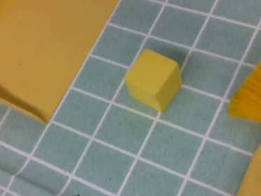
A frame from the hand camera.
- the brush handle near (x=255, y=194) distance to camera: 31.5 centimeters
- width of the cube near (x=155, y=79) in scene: 4.7 centimeters
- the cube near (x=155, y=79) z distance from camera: 35.0 centimeters
